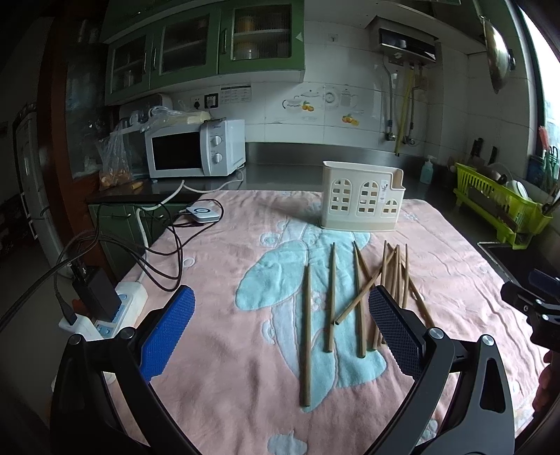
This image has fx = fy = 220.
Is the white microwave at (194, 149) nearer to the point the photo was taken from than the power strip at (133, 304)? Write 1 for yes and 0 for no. 0
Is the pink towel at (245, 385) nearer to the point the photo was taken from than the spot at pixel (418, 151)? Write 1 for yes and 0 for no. 1
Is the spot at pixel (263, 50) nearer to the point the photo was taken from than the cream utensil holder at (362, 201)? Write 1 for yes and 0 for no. 0
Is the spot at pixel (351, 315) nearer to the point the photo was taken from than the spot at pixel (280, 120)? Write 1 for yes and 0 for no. 1
